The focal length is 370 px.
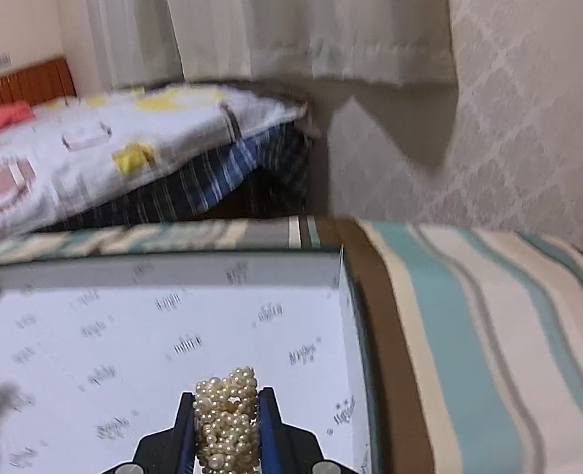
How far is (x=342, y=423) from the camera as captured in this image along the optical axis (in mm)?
168

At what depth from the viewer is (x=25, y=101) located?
1.899m

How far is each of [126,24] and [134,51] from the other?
123 mm

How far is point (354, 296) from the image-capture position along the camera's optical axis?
0.215 metres

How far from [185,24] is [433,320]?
112.8 cm

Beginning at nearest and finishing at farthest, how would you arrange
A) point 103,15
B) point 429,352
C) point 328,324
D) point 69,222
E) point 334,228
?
point 429,352 < point 328,324 < point 334,228 < point 69,222 < point 103,15

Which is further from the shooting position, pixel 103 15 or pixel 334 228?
pixel 103 15

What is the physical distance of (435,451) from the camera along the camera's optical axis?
0.491 feet

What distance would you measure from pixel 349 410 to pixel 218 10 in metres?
0.976

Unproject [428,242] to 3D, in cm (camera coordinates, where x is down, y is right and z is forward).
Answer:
(0.0, 14.4, 36.4)

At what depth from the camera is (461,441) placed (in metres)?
0.154

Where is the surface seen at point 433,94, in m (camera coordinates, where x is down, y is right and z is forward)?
(-0.302, 0.299, 0.667)

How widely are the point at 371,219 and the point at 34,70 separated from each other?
246.5cm

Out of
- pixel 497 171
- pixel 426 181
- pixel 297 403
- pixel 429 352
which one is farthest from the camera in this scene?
pixel 426 181

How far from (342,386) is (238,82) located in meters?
0.987

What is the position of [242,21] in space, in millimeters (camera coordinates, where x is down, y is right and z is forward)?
(-531, -88, 768)

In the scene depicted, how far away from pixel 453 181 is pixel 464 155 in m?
0.065

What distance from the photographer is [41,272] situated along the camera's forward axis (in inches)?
10.24

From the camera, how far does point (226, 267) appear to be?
0.260 m

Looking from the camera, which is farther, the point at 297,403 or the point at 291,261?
the point at 291,261

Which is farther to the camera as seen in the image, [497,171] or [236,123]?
[236,123]

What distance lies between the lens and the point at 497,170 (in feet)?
2.079

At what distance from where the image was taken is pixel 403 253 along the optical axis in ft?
1.034
